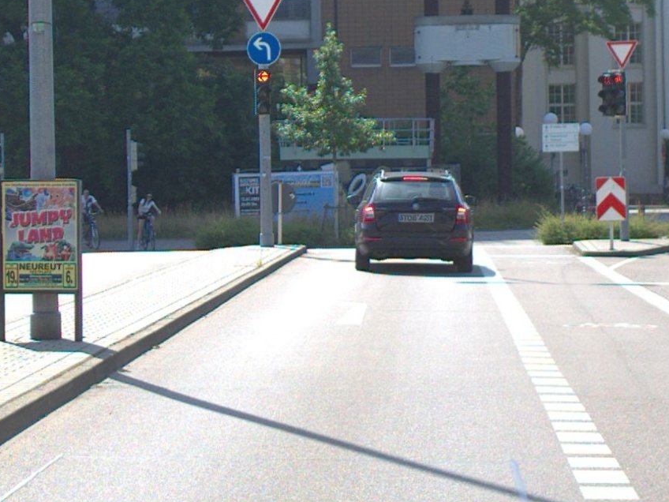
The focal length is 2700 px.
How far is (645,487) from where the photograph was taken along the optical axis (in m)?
13.1

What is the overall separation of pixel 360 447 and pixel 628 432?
1.94 m

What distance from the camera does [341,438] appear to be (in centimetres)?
1532

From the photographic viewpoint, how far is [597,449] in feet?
48.8

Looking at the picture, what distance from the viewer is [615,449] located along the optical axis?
48.8ft

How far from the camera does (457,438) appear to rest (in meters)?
15.5

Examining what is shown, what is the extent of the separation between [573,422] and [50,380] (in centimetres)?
347

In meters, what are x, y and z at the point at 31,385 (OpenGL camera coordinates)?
(-1.91, -0.84, -17.00)

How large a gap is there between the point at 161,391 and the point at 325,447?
361 centimetres

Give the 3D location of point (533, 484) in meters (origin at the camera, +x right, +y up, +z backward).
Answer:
(0.96, -1.12, -13.20)

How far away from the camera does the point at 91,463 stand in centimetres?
1383

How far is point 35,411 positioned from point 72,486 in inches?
96.2

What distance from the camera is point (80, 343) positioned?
2085 cm

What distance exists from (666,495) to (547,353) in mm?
9679

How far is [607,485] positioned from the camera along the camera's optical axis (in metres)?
13.2

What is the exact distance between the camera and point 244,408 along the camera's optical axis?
1714 cm

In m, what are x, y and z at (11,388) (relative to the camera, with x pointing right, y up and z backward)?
(-2.01, -0.85, -16.78)
